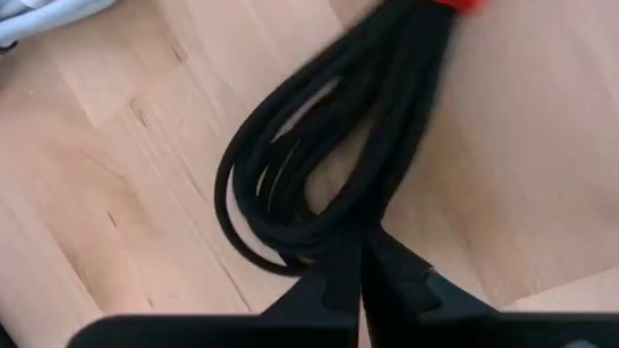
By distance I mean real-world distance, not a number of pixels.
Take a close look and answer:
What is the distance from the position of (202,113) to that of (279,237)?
47mm

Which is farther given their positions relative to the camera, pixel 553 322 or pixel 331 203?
pixel 331 203

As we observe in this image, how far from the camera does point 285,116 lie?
10.8 cm

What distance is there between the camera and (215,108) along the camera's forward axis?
119 millimetres

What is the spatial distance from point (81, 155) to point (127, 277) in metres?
0.049

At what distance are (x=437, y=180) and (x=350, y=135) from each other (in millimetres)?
29

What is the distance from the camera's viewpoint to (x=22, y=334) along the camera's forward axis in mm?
170

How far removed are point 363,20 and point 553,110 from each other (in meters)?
0.056

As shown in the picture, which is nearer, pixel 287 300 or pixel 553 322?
pixel 553 322

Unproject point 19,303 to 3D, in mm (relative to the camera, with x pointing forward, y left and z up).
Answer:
(165, 127, -57)

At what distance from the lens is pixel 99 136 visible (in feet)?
0.438

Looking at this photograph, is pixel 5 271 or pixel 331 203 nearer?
pixel 331 203

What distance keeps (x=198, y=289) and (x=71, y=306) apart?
6.3 centimetres

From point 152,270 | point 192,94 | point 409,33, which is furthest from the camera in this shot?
point 152,270

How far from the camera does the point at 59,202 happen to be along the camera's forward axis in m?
0.146

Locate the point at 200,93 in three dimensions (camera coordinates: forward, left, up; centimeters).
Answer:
(11.9, 3.5, 2.6)

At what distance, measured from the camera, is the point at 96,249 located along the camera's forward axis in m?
0.146

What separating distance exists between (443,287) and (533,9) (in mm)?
75

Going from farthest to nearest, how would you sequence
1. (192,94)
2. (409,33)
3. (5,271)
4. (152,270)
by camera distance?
(5,271)
(152,270)
(192,94)
(409,33)

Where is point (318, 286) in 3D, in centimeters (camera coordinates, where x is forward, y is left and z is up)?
(6.7, -0.2, -2.1)

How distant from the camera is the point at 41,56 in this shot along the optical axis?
0.432 feet

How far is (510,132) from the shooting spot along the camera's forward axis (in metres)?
0.098

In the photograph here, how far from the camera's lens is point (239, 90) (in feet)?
0.379
